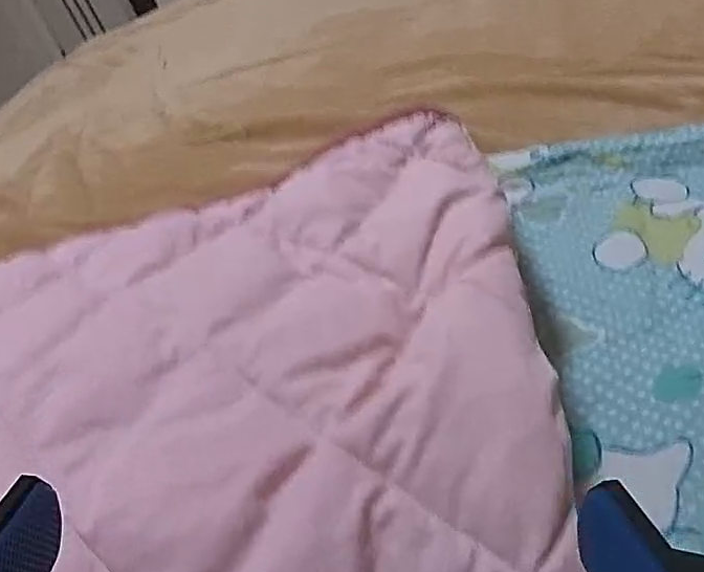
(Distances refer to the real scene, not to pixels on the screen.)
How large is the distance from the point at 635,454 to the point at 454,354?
0.100m

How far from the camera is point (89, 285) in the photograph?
29.9cm

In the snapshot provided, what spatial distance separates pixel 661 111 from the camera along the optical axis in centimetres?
40.0

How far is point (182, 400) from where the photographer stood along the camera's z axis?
21.2 centimetres

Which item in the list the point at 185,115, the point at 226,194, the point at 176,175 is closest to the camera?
the point at 226,194

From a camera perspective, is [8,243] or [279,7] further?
[279,7]

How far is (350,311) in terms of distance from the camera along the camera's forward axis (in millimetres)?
230

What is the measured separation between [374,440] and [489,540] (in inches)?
1.73

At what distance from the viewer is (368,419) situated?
186 millimetres

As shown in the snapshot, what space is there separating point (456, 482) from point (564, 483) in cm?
3.1

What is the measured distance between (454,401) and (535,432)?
2.6cm

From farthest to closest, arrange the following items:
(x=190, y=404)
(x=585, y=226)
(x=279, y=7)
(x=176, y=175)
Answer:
(x=279, y=7) > (x=176, y=175) > (x=585, y=226) > (x=190, y=404)

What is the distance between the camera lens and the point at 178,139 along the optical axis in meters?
0.664

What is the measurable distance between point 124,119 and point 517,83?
1.814 ft

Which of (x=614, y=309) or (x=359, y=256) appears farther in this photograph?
(x=614, y=309)

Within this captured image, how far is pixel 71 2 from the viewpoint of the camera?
272.4cm

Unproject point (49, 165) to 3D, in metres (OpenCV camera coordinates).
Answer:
(-0.412, -0.169, 0.804)

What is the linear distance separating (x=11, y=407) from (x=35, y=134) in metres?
0.923

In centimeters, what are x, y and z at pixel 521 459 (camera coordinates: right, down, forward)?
(4.8, 4.8, 17.1)

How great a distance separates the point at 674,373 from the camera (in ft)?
0.821

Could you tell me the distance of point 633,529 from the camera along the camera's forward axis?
0.284 ft

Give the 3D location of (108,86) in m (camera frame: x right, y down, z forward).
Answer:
(-0.436, -0.365, 1.068)

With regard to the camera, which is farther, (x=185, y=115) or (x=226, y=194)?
(x=185, y=115)
